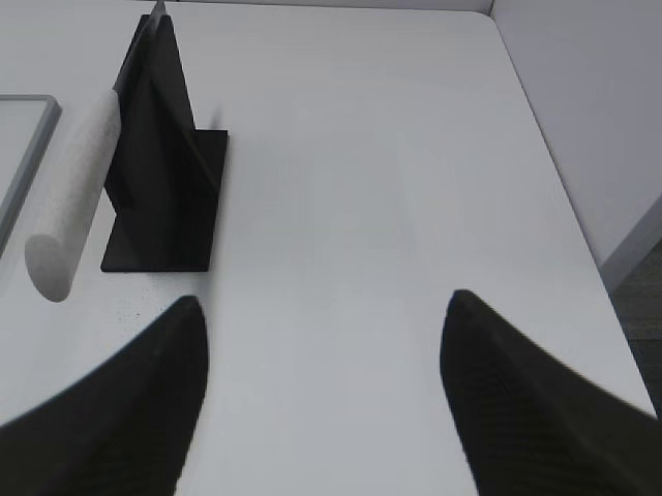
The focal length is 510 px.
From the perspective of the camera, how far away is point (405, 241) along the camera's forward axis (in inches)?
16.37

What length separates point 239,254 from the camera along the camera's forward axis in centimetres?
40.2

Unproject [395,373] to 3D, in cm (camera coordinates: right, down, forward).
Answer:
(4.3, 9.9, 34.7)

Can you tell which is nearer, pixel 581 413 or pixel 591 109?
pixel 581 413

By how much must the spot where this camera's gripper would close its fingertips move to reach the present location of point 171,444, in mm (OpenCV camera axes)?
(-29, 15, -25)

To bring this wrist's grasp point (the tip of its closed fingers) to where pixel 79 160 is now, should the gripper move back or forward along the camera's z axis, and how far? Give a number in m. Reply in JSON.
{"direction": "forward", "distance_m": 0.136}

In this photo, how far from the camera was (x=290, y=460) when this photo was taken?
31.1cm

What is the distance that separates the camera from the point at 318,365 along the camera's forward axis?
34.9cm

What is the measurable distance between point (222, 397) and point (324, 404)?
0.066m

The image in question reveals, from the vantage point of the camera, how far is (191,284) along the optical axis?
0.383 metres

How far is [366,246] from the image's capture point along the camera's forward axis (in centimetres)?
41.1

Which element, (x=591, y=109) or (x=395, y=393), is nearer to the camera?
(x=395, y=393)

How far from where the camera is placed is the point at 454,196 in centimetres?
44.8

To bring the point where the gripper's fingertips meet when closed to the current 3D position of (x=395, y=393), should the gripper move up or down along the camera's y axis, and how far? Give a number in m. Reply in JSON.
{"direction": "down", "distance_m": 0.084}

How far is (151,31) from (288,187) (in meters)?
0.161

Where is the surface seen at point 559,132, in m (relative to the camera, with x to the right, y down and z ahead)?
(0.211, -0.090, 0.478)

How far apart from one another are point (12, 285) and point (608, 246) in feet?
1.490

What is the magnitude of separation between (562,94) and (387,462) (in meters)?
0.361

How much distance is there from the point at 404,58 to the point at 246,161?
0.233 m

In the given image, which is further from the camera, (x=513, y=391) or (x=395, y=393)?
(x=395, y=393)

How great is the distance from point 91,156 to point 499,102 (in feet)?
1.347

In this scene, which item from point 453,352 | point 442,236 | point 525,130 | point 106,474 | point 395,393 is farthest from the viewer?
point 525,130

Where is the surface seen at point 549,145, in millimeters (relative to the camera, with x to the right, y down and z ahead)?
(210, -81, 495)

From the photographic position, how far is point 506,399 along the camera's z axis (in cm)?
8.7

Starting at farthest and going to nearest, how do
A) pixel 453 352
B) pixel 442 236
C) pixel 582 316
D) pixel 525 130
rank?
pixel 525 130 → pixel 442 236 → pixel 582 316 → pixel 453 352

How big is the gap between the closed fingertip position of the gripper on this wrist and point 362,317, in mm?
255

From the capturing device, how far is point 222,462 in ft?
1.013
